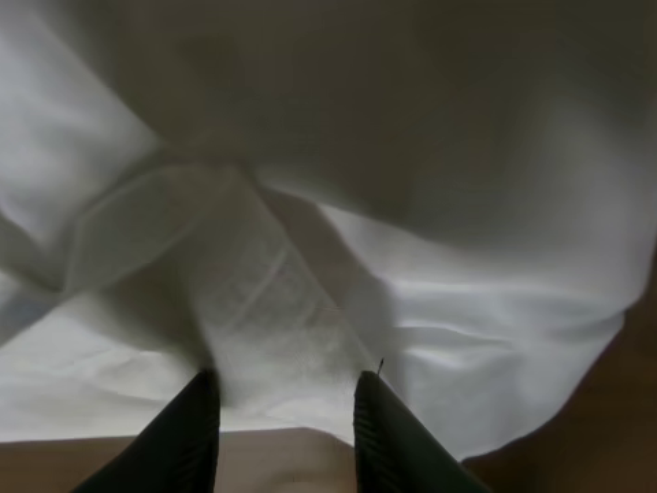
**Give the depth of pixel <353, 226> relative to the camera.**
10.4 cm, roughly.

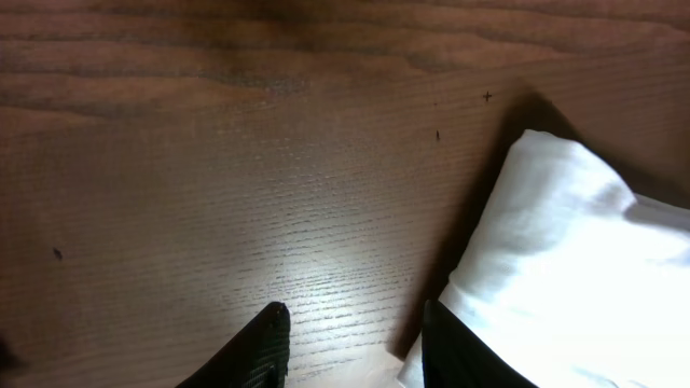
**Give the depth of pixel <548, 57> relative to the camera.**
21.1 cm, roughly.

